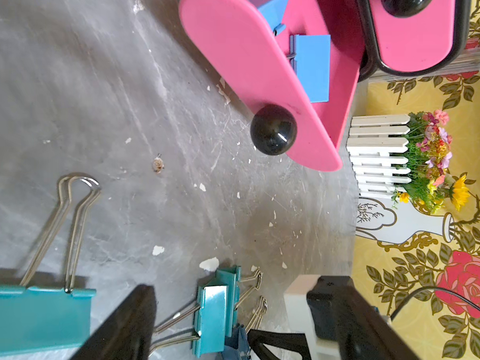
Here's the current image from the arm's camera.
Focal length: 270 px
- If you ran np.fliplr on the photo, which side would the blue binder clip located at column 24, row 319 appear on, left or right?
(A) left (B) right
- B
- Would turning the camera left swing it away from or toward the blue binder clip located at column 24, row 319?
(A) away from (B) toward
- B
